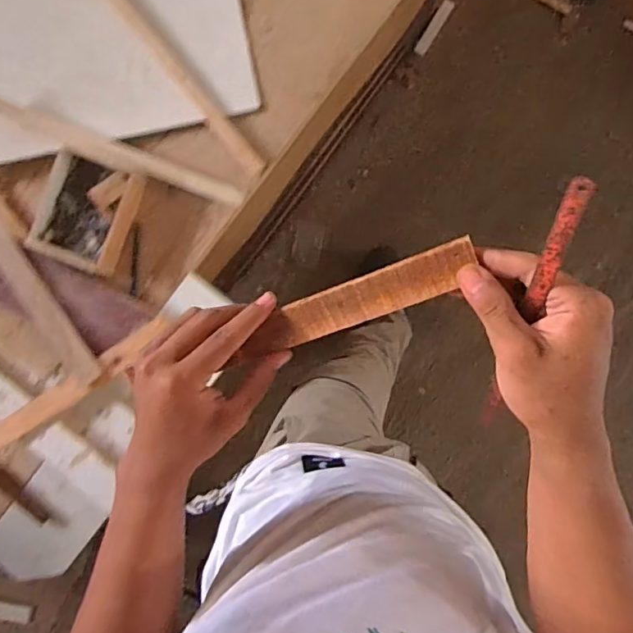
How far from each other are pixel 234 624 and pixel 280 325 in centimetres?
19.7

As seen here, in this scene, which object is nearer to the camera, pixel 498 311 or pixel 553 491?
pixel 498 311

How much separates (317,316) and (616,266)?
4.349ft

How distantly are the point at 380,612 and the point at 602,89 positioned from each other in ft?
4.93

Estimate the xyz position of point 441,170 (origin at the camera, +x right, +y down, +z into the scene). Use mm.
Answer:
(359, -421, 1455)

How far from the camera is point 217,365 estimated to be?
1.168 ft

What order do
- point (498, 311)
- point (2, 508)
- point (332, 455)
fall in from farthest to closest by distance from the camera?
point (2, 508) > point (332, 455) > point (498, 311)

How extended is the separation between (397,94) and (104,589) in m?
1.31

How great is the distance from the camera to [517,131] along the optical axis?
1429 mm

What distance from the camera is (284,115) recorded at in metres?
0.67

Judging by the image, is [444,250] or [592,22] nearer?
[444,250]

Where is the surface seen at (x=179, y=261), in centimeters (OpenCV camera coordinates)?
(-19.0, -7.6, 69.7)

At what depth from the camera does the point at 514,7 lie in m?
1.38

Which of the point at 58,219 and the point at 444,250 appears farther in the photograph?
the point at 58,219

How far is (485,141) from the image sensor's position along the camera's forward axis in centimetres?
143.9

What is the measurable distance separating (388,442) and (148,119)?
1.749 ft

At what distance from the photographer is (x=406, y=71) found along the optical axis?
1380 millimetres

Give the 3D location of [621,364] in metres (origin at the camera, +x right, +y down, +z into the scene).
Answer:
(0.834, 0.131, 1.387)

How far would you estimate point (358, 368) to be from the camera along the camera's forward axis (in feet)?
2.79

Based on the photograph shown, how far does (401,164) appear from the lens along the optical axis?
1446 millimetres

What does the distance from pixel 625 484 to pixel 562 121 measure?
3.372 feet

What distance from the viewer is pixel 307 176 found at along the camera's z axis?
1338mm

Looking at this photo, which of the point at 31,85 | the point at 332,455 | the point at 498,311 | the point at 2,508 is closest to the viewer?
the point at 498,311
